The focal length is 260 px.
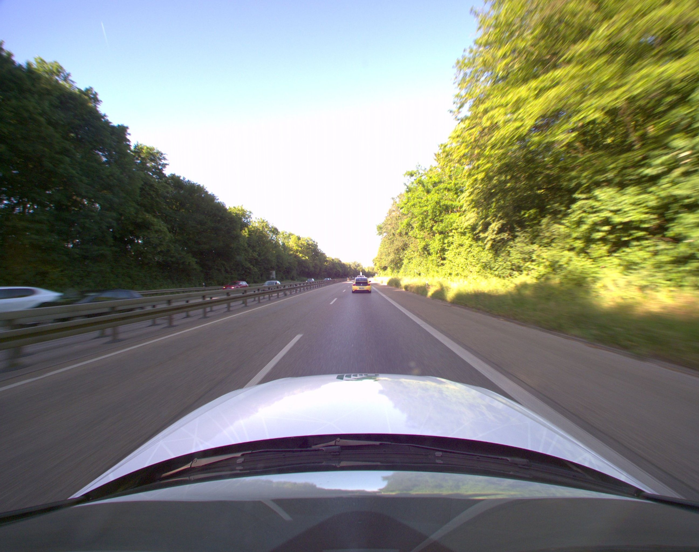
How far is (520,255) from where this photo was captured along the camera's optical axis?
47.1 ft

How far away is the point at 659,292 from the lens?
24.0 ft

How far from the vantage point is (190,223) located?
32933 mm

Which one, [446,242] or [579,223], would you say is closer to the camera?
[579,223]

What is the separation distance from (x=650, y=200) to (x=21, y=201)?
3764 cm

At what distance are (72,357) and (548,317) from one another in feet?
36.4

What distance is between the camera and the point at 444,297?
1561 cm

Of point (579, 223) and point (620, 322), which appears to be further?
point (579, 223)

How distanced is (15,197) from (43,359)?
2246 centimetres

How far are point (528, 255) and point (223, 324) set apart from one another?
14.8 meters

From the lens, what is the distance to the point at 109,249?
23607mm

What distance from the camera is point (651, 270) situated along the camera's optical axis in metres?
7.72

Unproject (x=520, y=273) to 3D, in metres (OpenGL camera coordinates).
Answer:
(9.62, 0.08, -15.20)

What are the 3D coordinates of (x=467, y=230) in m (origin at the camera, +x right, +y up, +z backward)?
(8.89, 3.44, -20.49)

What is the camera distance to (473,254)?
760 inches

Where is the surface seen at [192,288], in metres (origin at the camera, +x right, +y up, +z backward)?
(-19.88, -1.70, -32.19)

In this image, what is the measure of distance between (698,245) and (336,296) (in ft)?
57.0

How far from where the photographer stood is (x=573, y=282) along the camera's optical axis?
33.1ft

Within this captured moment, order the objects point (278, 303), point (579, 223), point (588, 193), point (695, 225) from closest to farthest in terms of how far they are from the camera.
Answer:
point (695, 225), point (588, 193), point (579, 223), point (278, 303)

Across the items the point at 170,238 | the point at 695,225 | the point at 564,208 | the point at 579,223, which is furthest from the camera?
the point at 170,238

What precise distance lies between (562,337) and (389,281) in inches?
1489

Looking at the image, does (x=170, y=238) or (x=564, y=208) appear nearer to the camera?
(x=564, y=208)

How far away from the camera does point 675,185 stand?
21.6ft
